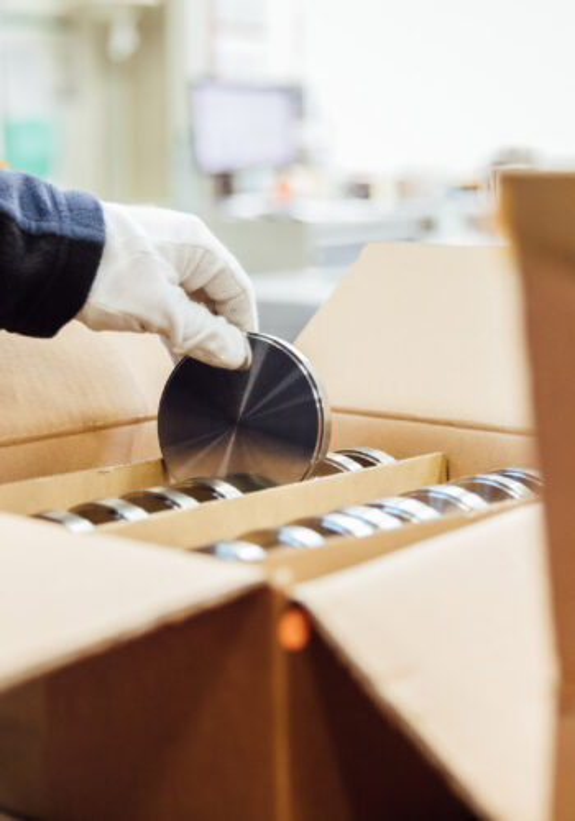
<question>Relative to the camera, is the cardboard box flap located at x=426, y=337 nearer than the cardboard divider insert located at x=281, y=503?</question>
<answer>No</answer>
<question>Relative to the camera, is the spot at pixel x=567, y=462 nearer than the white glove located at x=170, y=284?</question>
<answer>Yes</answer>
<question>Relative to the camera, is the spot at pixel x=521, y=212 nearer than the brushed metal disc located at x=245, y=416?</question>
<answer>Yes</answer>
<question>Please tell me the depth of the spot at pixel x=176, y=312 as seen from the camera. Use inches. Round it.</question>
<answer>Roughly 42 in</answer>
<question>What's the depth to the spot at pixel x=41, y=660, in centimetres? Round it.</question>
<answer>Roughly 75 cm</answer>
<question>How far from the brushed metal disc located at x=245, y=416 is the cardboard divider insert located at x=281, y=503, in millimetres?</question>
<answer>Roughly 108 mm</answer>
